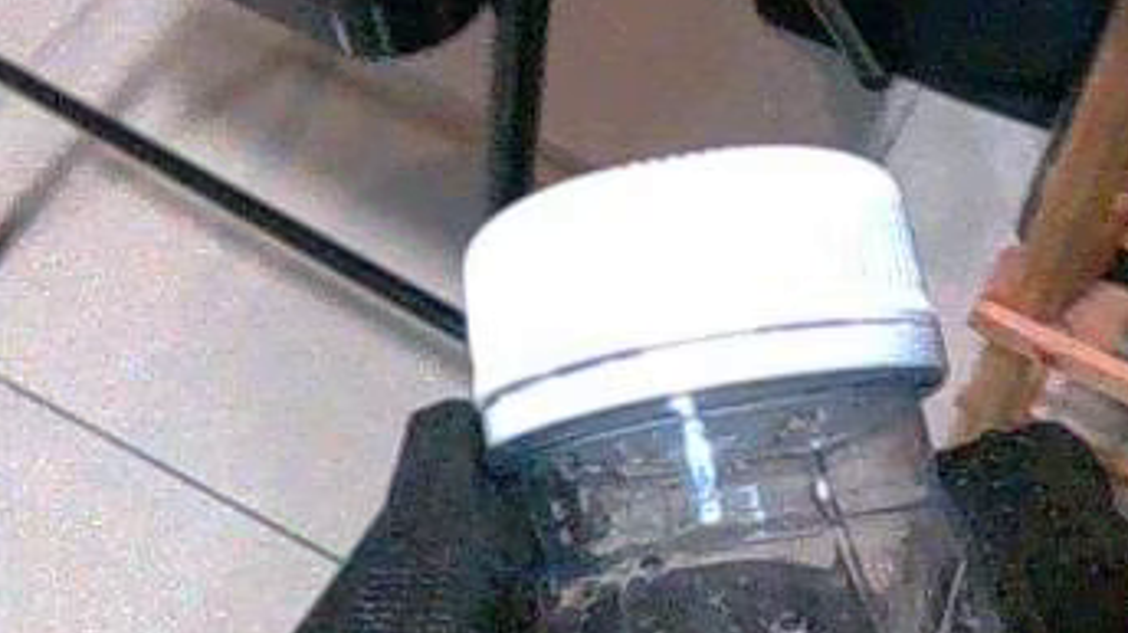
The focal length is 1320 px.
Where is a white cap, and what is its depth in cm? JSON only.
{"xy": [752, 264], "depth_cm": 8.0}
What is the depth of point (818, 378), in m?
0.080
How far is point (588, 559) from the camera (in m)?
0.084
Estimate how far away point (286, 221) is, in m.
0.672
